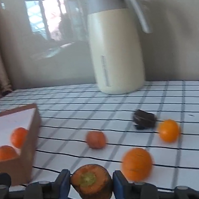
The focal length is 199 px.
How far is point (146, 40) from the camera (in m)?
0.53
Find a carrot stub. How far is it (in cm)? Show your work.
Position in the image: (92, 185)
Edges: (80, 195), (109, 173)
Apparent span = √((109 − 80)² + (195 − 173)²) = 36 px
Real span ≈ 2.4 cm
Distance from the camera = focal length × real span / apparent span = 199 × 2.4 / 36 = 13.3 cm
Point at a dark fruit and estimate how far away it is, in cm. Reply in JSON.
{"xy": [144, 119], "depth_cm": 31.7}
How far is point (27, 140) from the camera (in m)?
0.30
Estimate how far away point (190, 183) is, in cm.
20.6
